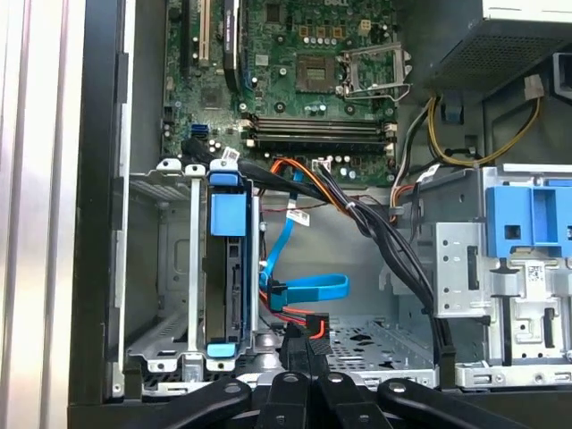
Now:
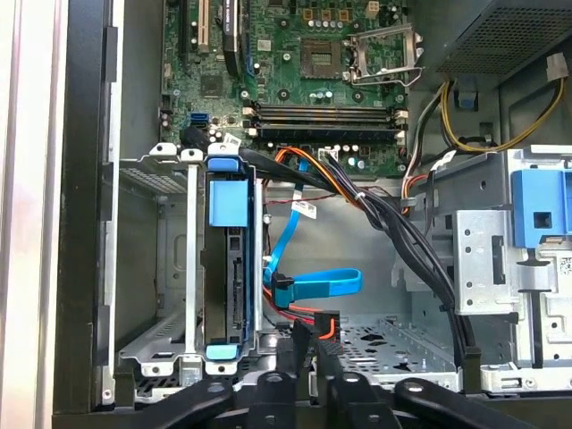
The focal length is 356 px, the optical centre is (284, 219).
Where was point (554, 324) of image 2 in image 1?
[522, 326]
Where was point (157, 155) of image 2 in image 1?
[163, 170]
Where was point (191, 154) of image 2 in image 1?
[194, 169]
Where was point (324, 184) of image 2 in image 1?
[317, 194]
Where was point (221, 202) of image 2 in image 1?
[221, 213]
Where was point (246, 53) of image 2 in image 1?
[244, 68]
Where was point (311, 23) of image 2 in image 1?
[306, 40]
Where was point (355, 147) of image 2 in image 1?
[347, 158]
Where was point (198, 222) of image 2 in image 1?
[200, 230]
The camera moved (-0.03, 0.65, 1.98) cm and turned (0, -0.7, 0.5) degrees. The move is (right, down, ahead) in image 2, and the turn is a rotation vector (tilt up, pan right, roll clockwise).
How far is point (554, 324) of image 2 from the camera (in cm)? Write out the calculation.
Same point in image 1: (522, 326)
Lens distortion: small
Without the rotation = (522, 326) rotated by (0, 0.7, -0.5) degrees = (529, 325)
Shift in x = 529 - 554 = -25 px
Pixels from centre = 529 - 284 = 245 px
Depth = (focal length · move right - pixels from centre · move ahead) / shift = (356 · (-0.03) - 245 · 1.98) / (-25) = (-10.68 - 485.1) / (-25) = -495.78 / (-25) = 19.8 cm
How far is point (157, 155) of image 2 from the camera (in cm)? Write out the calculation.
Same point in image 1: (163, 170)
Lens distortion: small
Without the rotation = (163, 170) rotated by (0, 0.7, -0.5) degrees = (167, 171)
Shift in y = 171 - 155 = 16 px
Pixels from centre = 171 - 219 = -48 px
Depth = (focal length · move down - pixels from centre · move ahead) / shift = (356 · 0.65 - (-48) · 1.98) / 16 = (231.4 - (-95.04)) / 16 = 326.44 / 16 = 20.4 cm
